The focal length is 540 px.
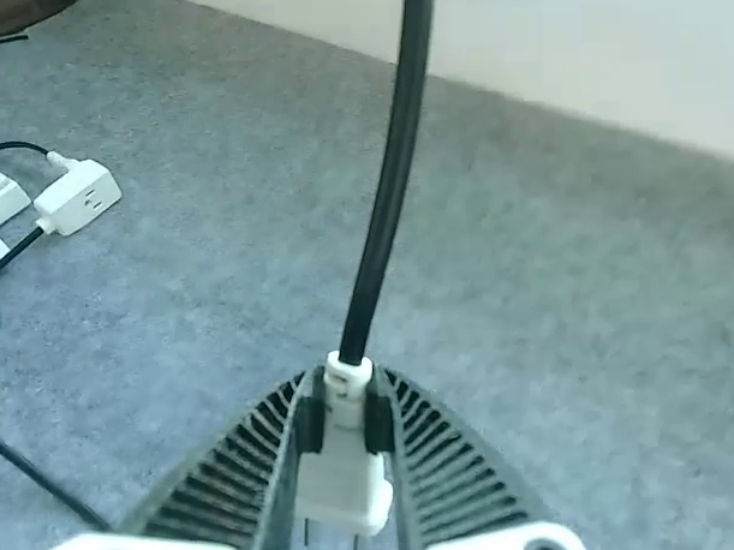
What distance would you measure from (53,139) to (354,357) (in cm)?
42.3

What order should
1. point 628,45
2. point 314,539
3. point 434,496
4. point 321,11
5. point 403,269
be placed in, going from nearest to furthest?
point 434,496 → point 314,539 → point 403,269 → point 628,45 → point 321,11

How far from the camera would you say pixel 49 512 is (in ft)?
0.837

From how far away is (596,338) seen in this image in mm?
291

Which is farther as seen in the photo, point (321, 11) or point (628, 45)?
point (321, 11)

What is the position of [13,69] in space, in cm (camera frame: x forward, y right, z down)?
(51.3, -32.9, -19.2)

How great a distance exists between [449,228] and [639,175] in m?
0.141

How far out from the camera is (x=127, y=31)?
0.544 m

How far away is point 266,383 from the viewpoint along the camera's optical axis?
0.288 metres

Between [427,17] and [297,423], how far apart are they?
81 millimetres

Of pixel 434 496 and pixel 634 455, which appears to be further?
pixel 634 455

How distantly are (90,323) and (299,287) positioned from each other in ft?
0.400

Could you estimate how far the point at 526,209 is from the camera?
1.168 feet

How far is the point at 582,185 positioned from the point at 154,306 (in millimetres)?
287

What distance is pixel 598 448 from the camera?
0.254 meters

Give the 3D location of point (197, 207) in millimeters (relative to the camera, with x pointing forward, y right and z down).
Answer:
(378, -117, -47)

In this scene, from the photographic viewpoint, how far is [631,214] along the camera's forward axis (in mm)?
348

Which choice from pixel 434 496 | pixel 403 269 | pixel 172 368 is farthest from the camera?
pixel 403 269

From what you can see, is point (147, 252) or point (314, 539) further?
point (147, 252)

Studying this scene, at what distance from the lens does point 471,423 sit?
26.5 cm

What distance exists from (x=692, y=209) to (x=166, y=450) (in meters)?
0.344

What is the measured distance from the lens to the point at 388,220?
108mm

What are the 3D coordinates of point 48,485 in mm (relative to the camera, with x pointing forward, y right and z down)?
(263, -151, 100)
